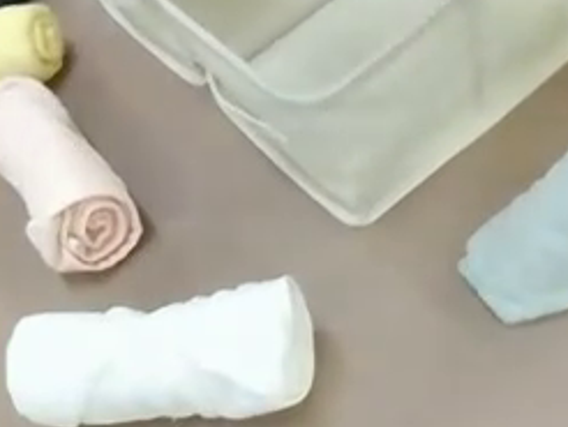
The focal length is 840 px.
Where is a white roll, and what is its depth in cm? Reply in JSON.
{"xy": [229, 354], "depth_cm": 51.6}
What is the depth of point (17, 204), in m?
0.769
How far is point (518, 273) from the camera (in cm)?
51.1
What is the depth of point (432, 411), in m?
0.531
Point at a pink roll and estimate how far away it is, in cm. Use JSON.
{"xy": [86, 227], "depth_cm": 65.4}
